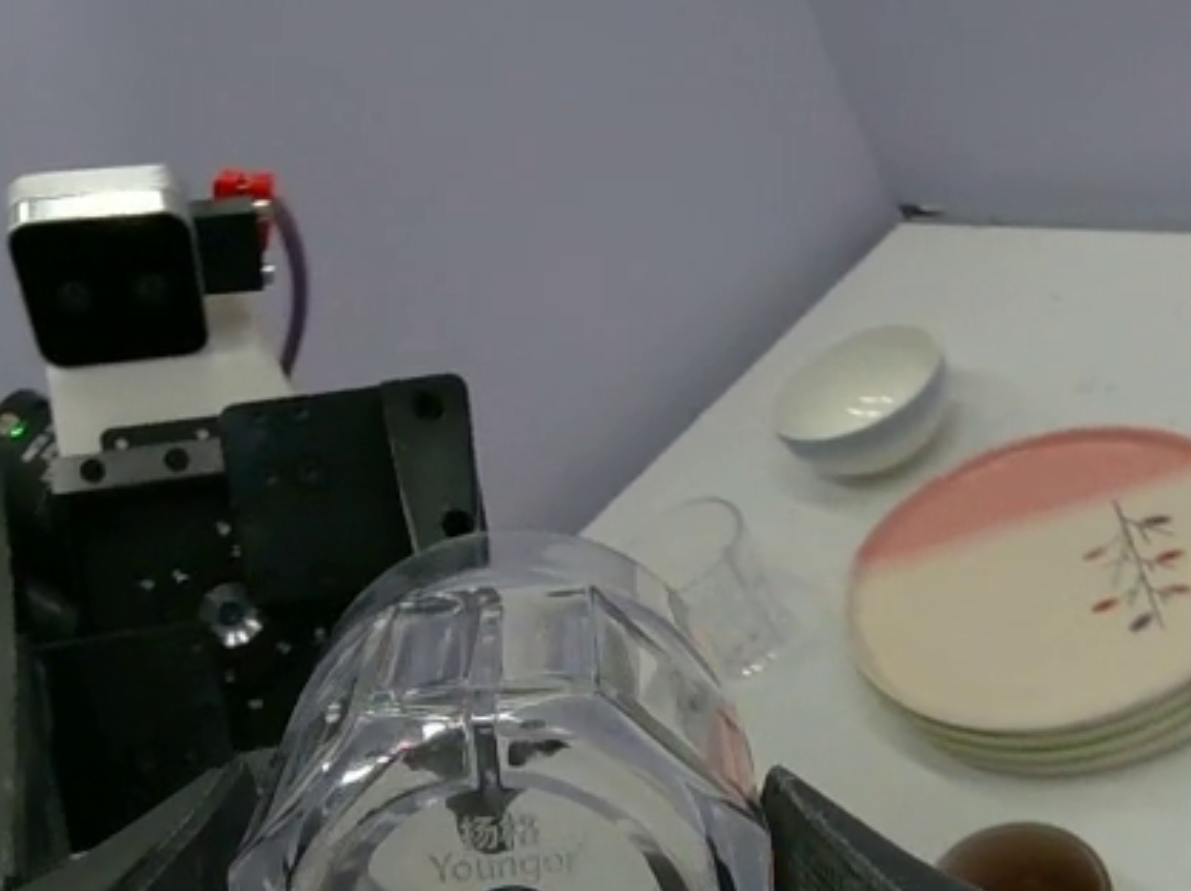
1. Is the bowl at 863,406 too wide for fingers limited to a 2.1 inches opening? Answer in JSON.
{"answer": true}
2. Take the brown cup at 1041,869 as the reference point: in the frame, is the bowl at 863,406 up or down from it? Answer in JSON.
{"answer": "up"}
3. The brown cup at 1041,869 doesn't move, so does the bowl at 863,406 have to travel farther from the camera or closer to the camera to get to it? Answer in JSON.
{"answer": "closer"}
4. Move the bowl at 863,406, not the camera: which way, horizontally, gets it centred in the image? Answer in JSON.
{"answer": "left"}
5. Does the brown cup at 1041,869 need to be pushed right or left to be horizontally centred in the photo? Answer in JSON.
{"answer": "left"}
